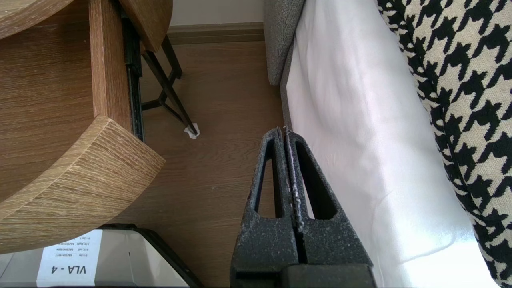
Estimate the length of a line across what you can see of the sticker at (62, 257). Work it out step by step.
Actual span ≈ 10.5 cm
Opposite edges: (41, 258), (98, 257)
Span in pixels = √((98 - 41)² + (258 - 257)²) = 57 px
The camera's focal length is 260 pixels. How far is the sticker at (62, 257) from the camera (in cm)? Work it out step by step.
Depth = focal length · actual span / span in pixels = 260 · 10.5 / 57 = 47.9 cm
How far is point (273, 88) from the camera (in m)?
0.85
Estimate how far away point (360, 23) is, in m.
0.25
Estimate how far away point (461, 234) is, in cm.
18.9
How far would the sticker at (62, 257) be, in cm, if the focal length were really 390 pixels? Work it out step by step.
Depth = focal length · actual span / span in pixels = 390 · 10.5 / 57 = 71.8 cm
